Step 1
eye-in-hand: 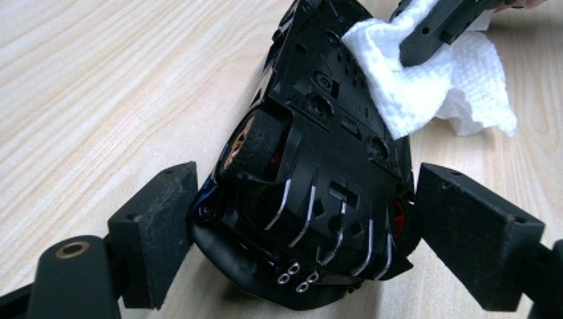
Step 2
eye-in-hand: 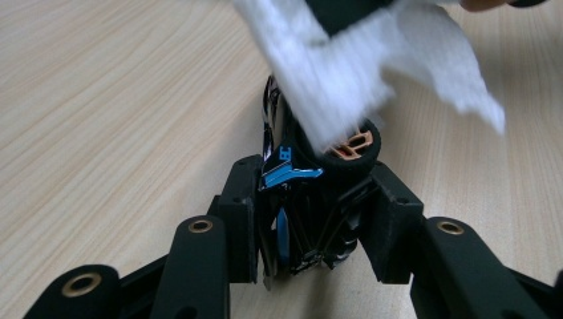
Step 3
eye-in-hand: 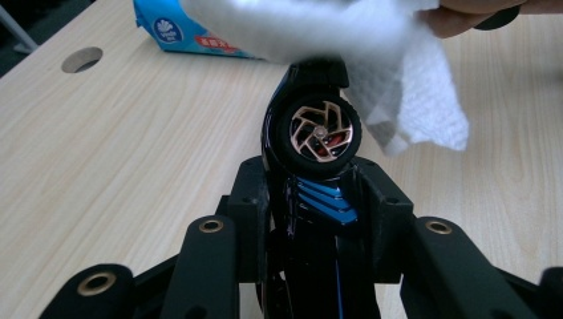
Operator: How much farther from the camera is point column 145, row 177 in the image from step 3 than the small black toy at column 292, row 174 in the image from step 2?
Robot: 15.3 cm
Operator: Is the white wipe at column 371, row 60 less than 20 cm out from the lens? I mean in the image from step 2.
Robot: yes
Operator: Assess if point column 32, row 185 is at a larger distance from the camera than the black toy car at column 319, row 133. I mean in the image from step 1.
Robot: yes
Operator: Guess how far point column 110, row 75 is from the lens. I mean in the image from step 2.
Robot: 20.5 cm
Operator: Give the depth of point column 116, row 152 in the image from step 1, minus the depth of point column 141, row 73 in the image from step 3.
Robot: -18.1 cm
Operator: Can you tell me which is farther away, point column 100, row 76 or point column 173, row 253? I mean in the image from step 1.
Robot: point column 100, row 76
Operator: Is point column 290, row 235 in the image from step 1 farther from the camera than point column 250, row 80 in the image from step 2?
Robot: no
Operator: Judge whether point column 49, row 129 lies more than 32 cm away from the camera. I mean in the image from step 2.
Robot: no
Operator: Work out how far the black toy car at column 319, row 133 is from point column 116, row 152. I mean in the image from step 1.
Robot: 9.8 cm
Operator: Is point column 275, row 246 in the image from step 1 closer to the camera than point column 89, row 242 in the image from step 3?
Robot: yes
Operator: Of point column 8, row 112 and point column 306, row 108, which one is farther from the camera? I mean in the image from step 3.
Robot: point column 8, row 112
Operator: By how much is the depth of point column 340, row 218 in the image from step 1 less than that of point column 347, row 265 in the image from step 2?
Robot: 4.9 cm
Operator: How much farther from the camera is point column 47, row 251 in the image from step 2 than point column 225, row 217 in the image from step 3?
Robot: 5.4 cm
